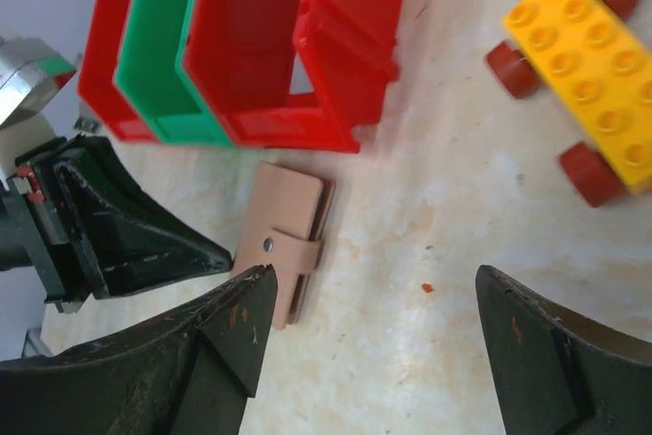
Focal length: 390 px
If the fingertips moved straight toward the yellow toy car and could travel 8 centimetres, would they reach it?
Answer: No
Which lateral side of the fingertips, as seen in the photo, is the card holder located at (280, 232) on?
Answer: Left
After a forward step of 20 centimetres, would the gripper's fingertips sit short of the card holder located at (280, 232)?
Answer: No
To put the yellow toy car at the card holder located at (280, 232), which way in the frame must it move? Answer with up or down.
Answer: Down
